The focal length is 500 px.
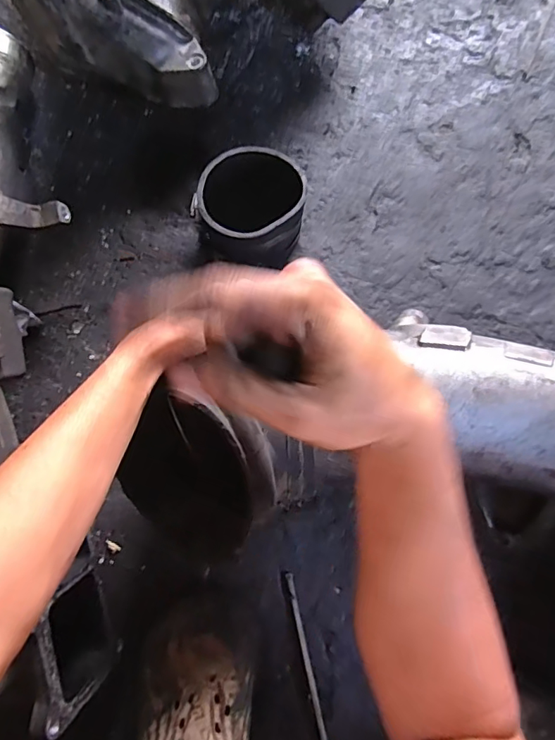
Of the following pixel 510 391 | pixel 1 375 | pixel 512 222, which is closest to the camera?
pixel 510 391

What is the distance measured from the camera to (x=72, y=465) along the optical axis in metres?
0.331

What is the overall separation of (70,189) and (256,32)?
361 mm

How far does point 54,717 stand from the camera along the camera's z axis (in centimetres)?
44.4

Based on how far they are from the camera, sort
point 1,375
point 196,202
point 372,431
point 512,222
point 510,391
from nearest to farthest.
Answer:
point 372,431
point 510,391
point 1,375
point 196,202
point 512,222

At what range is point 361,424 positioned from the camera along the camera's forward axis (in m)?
0.224

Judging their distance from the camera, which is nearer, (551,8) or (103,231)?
(103,231)

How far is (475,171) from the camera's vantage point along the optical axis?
2.225ft

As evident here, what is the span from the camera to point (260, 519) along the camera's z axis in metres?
0.440

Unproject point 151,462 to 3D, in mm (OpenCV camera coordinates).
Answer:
(-134, 96, 530)

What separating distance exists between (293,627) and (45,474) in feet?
1.188

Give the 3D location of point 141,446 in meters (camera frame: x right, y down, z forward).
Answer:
(-0.143, 0.078, 0.522)

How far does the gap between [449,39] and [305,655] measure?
83.1cm

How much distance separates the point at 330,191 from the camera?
2.177ft

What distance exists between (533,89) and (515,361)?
0.484 m

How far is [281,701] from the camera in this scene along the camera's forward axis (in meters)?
0.556

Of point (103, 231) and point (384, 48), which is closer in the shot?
point (103, 231)

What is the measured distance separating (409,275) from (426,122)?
232mm

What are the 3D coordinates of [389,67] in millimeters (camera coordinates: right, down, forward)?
(161, -438, 703)

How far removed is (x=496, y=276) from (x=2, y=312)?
1.941 feet

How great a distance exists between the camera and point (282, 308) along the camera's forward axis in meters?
0.203

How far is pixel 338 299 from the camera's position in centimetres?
21.1

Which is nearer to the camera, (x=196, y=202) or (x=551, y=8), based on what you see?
(x=196, y=202)
